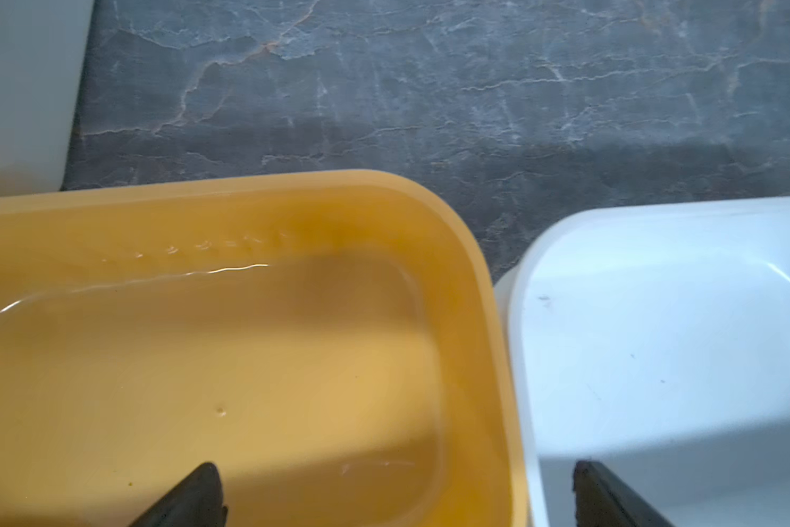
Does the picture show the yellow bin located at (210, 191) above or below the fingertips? above
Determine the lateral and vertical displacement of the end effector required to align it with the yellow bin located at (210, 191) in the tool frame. 6.5 cm to the left, 5.8 cm up
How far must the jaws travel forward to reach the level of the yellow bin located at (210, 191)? 6.6 cm
